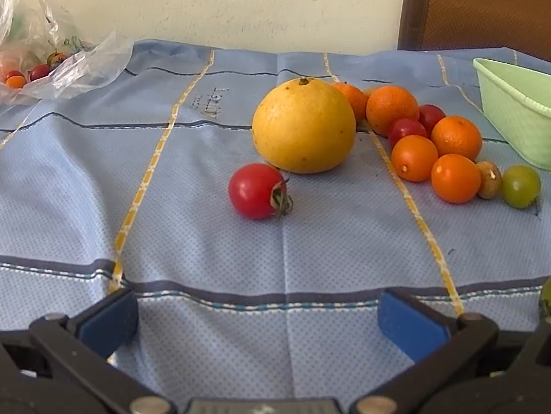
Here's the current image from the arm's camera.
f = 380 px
- If the arm was aimed at the red tomato near 257,187 but stopped at the green tomato near 520,180, on which side of its target did it miss, left or right?
- Right
- Would a robot be mistaken if it reported that the green tomato near 520,180 appears left of the large round yellow citrus fruit near 303,122 in the camera image?
- Yes
- If a camera's view just spans the large round yellow citrus fruit near 303,122, would the green tomato near 520,180 at that same distance fit inside it too?
- Yes
- In a smallest-to-largest lineup, would putting the green tomato near 520,180 before the large round yellow citrus fruit near 303,122 be a mistake?
- No
